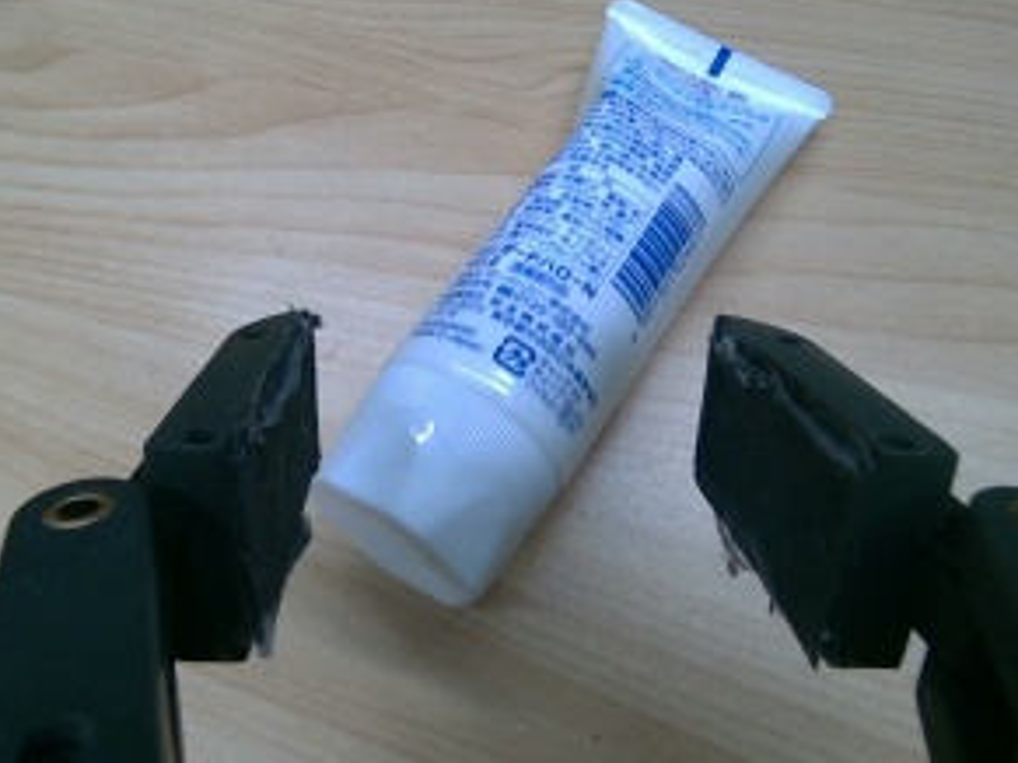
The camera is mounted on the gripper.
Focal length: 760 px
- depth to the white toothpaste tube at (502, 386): 5 in
